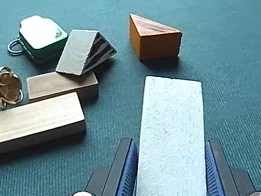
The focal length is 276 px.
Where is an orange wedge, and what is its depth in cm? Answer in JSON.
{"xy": [154, 44], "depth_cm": 26.2}
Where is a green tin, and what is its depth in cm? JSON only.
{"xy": [43, 39], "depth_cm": 24.9}
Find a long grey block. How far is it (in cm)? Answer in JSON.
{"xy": [171, 164], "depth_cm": 11.3}
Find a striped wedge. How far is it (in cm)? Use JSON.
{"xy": [85, 57], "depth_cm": 22.3}
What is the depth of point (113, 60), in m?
0.268
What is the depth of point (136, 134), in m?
0.207
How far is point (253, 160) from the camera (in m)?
0.199
